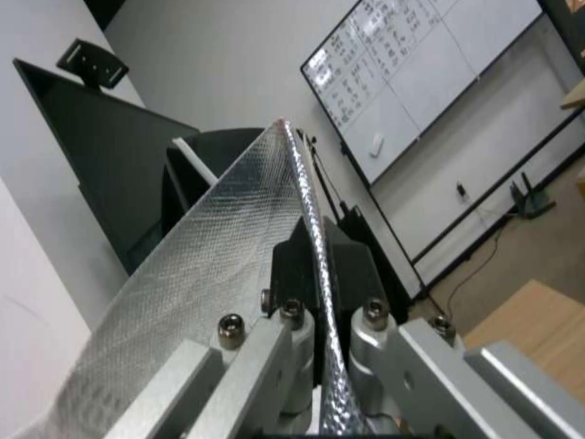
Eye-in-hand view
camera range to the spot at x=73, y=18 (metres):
1.511
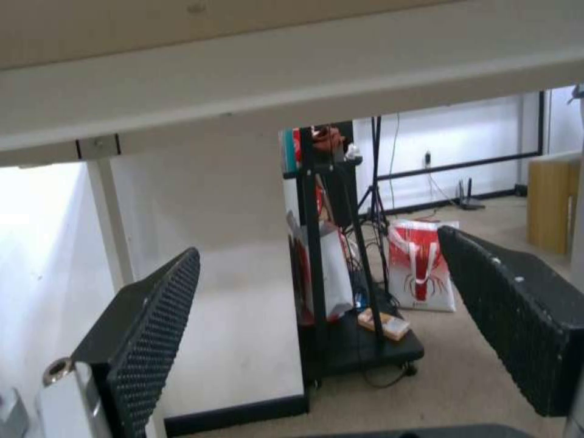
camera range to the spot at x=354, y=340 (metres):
1.090
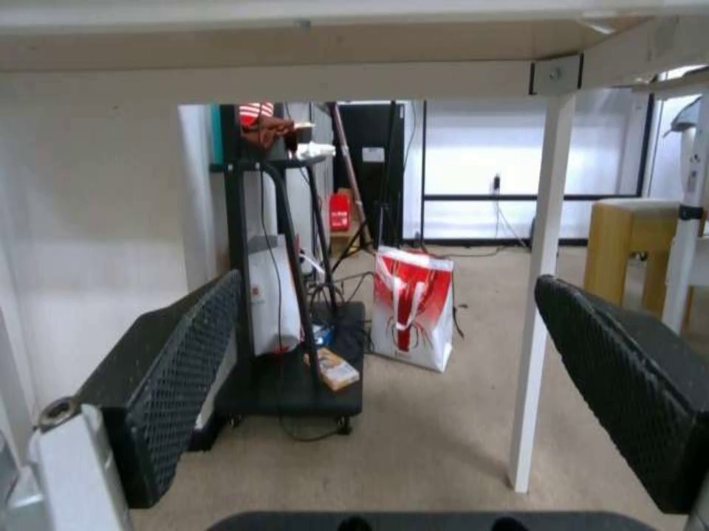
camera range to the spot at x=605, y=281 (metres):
1.647
